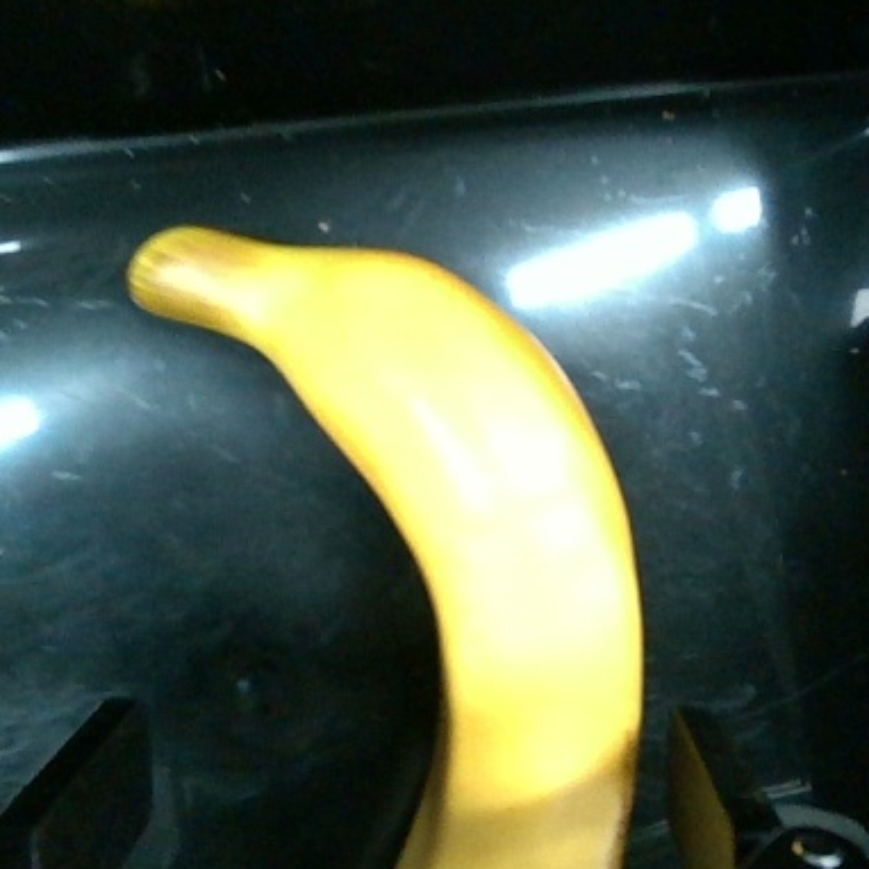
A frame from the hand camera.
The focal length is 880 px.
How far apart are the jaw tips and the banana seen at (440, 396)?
7.1 cm.

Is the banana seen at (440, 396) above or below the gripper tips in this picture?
Above.

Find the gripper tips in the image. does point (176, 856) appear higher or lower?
Lower.

